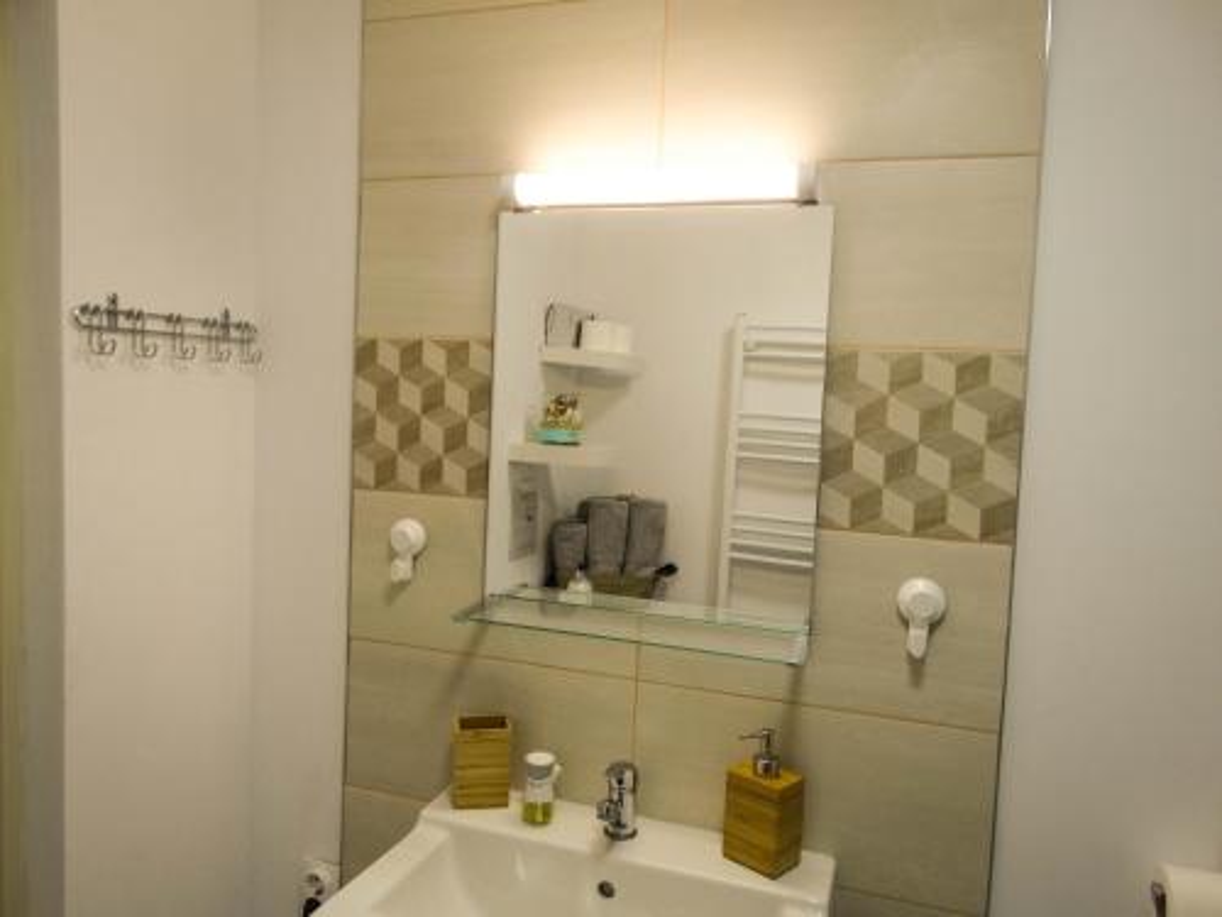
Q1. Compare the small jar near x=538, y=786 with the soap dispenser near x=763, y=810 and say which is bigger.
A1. the soap dispenser

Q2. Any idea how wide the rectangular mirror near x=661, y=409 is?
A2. 43 cm

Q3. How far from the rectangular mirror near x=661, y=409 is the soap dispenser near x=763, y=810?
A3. 52 cm

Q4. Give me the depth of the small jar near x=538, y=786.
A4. 150 cm

